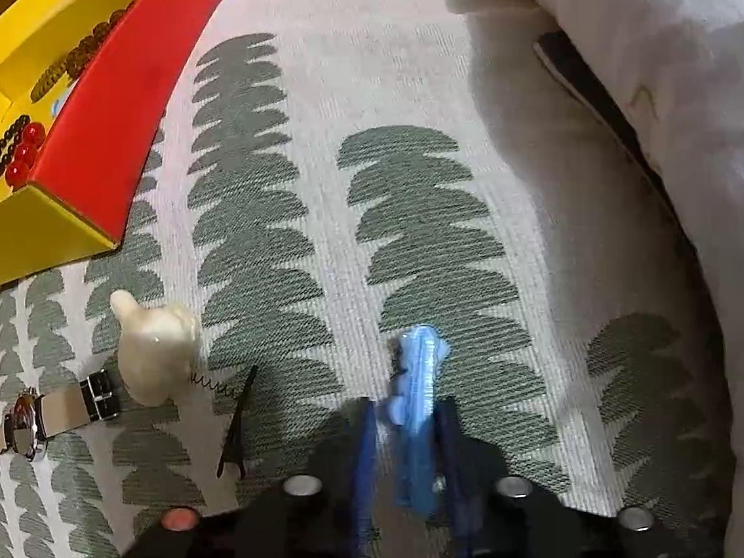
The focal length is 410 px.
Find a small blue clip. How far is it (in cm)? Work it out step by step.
Position in the image: (411, 410)
Endpoints: (406, 506), (423, 324)
Size in pixels = sqrt((423 - 406)^2 + (506 - 324)^2) = 183 px
Real size ≈ 5.7 cm
Depth = focal length * real size / size in pixels = 410 * 5.7 / 183 = 12.8 cm
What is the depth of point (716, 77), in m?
0.076
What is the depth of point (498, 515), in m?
0.073
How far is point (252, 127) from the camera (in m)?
0.155
